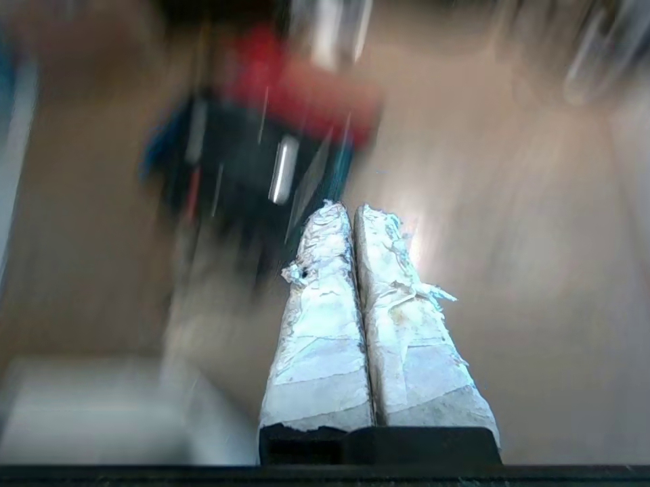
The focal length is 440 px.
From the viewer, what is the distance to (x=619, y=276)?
0.701 meters

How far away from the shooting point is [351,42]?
2.798ft

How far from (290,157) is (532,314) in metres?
0.456

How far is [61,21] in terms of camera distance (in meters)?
0.749

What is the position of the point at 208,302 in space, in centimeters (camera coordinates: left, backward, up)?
(20.4, -74.4, -10.2)

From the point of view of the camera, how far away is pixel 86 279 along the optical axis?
77.3cm

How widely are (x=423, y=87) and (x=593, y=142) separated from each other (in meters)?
0.311

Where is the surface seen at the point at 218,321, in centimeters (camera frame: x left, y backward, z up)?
(18.5, -73.4, -13.3)

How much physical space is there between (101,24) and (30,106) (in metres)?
0.272

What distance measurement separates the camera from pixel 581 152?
2.484ft

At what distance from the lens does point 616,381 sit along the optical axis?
0.664 metres

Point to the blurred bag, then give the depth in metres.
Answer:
[244,168], 0.655 metres

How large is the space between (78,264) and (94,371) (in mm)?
198

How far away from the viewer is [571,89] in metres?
0.789

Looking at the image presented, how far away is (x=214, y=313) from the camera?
73.8cm
